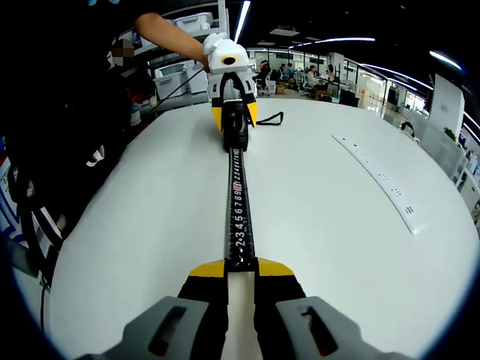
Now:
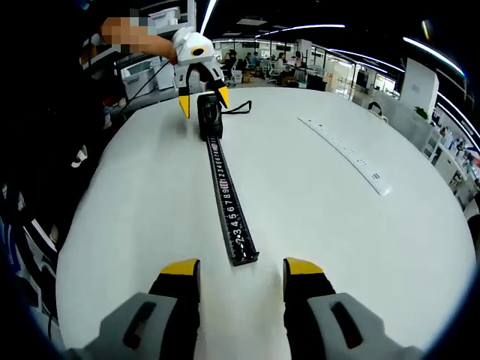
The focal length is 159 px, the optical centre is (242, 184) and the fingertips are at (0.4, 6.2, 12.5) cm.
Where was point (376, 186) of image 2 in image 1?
[408, 221]
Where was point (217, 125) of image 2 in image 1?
[242, 136]
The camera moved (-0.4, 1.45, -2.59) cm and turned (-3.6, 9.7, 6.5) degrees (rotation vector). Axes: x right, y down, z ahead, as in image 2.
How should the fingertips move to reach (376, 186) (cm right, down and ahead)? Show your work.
Same point in image 1: (408, 221)
Lens distortion: too large to triangulate
Depth by eye ≈ 20.9 cm
Right of the camera ≈ 23.8 cm
Down from the camera ≈ 0.3 cm
From the fingertips = (right, down, depth) - fingertips = (23.8, 0.3, 20.9) - (0.4, 6.2, 12.5) = (23.4, -5.9, 8.4) cm
Would the fingertips close on that exact spot? no
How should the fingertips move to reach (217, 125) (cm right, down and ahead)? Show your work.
Same point in image 1: (242, 136)
Lens distortion: small
Corrected for the turn = (242, 136) rotated by (3.6, -9.7, -6.5) degrees = (208, 126)
Disparity in x = 208 - 217 = -9 px, too small to triangulate
Depth by eye ≈ 28.4 cm
Right of the camera ≈ -4.7 cm
Down from the camera ≈ -11.2 cm
From the fingertips = (right, down, depth) - fingertips = (-4.7, -11.2, 28.4) - (0.4, 6.2, 12.5) = (-5.1, -17.4, 15.9) cm
Would the fingertips close on that exact spot? no
